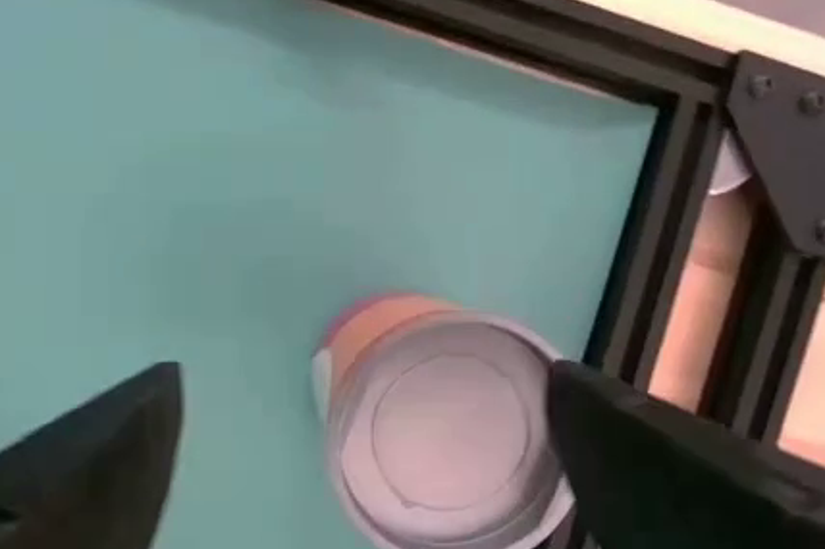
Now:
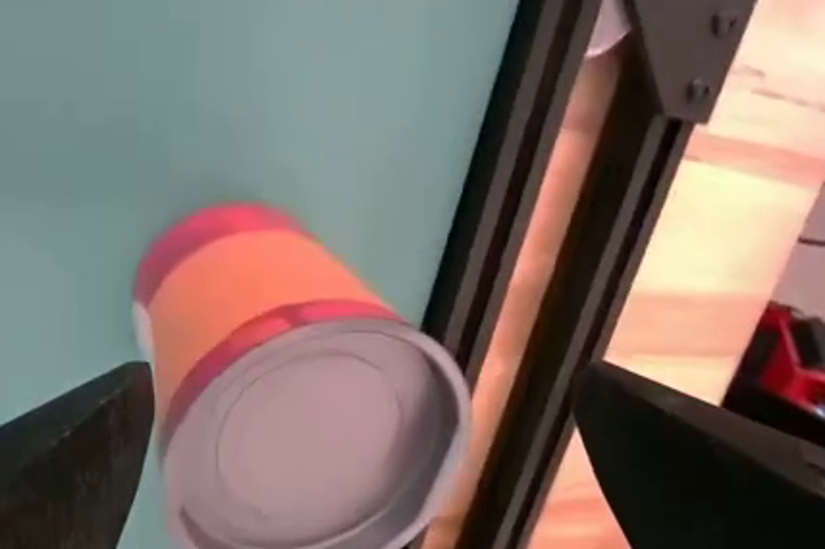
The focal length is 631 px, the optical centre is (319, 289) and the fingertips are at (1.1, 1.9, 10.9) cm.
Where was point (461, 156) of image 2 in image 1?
[599, 273]
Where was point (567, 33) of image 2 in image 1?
[689, 177]
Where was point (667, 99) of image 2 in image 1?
[797, 237]
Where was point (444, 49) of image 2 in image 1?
[580, 185]
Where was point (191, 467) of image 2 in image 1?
[351, 451]
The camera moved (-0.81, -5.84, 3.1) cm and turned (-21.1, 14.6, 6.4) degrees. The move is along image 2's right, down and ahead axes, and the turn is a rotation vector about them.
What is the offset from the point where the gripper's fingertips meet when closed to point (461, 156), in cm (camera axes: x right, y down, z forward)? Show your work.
Match in image 1: (599, 273)
Lens distortion: small
With the camera's turn undone = (599, 273) rotated by (21.1, -14.6, -6.4) degrees = (420, 14)
Shift in y = 14 - 156 = -142 px
Pixels from centre = 14 - 289 = -275 px
Depth = (focal length · move down - pixels from centre · move ahead) / shift = (631 · (-5.84) - (-275) · 3.1) / (-142) = (-3685.04 - (-852.5)) / (-142) = -2832.54 / (-142) = 19.9 cm
Right of the camera = (x - centre x) · depth / focal length = (461 - 319) · 19.9 / 631 = 4.5 cm
Down from the camera = (y - centre y) · depth / focal length = (156 - 289) · 19.9 / 631 = -4.2 cm
From the fingertips = (right, down, depth) - fingertips = (4.5, -4.2, 19.9) - (1.1, 1.9, 10.9) = (3.4, -6.1, 9.0) cm
Between the fingers? no
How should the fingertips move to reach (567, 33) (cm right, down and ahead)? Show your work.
Match in image 1: (689, 177)
Lens distortion: small
With the camera's turn undone = (689, 177) rotated by (21.1, -14.6, -6.4) degrees = (506, -100)
Shift in y = -100 - 33 = -133 px
Pixels from centre = -100 - 289 = -389 px
Depth = (focal length · move down - pixels from centre · move ahead) / shift = (631 · (-5.84) - (-389) · 3.1) / (-133) = (-3685.04 - (-1205.9)) / (-133) = -2479.14 / (-133) = 18.6 cm
Right of the camera = (x - centre x) · depth / focal length = (567 - 319) · 18.6 / 631 = 7.3 cm
Down from the camera = (y - centre y) · depth / focal length = (33 - 289) · 18.6 / 631 = -7.5 cm
From the fingertips = (right, down, depth) - fingertips = (7.3, -7.5, 18.6) - (1.1, 1.9, 10.9) = (6.2, -9.4, 7.7) cm
Between the fingers? no
